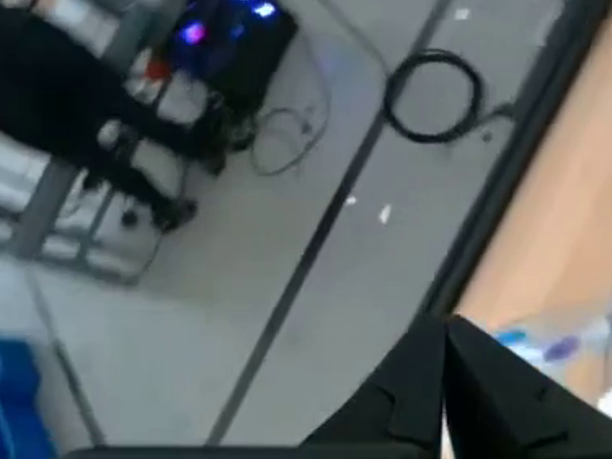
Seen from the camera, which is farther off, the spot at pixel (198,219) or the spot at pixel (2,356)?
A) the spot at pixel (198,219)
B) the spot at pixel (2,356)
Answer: B) the spot at pixel (2,356)
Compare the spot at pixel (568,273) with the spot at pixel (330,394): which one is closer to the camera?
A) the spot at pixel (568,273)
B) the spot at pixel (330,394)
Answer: A) the spot at pixel (568,273)
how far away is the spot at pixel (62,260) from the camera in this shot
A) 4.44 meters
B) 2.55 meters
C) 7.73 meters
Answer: B) 2.55 meters
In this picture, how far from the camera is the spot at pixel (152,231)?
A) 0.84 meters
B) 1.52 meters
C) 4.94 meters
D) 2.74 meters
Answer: D) 2.74 meters
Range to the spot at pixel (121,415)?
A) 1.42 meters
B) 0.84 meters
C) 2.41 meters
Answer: C) 2.41 meters
